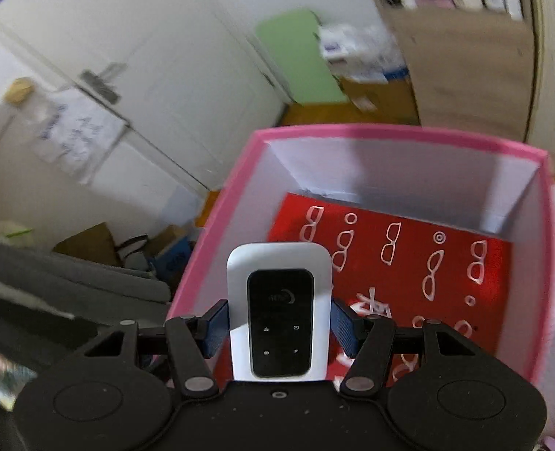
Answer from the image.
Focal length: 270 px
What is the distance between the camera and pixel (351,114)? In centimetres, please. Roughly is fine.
131 centimetres, roughly.
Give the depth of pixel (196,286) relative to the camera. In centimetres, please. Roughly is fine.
Roughly 17 centimetres from the viewpoint.
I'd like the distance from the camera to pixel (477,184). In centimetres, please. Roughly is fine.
15 centimetres from the camera.
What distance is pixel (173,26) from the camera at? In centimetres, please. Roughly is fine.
It's 93 centimetres away.
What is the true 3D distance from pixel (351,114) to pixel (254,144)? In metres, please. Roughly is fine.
That's roughly 1.28 metres.
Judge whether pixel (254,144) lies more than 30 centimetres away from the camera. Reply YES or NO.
NO
